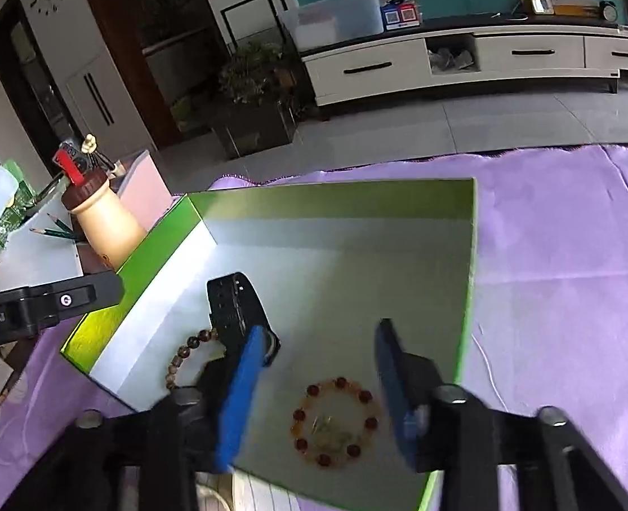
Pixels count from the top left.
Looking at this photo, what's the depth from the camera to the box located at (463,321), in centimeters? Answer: 14.3 cm
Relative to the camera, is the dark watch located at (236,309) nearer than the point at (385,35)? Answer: Yep
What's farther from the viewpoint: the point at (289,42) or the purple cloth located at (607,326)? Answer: The point at (289,42)
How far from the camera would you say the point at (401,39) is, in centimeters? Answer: 134.6 cm
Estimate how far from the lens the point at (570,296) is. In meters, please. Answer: 0.199 m
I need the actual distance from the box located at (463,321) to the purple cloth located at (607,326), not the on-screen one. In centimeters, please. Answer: 13.7 cm
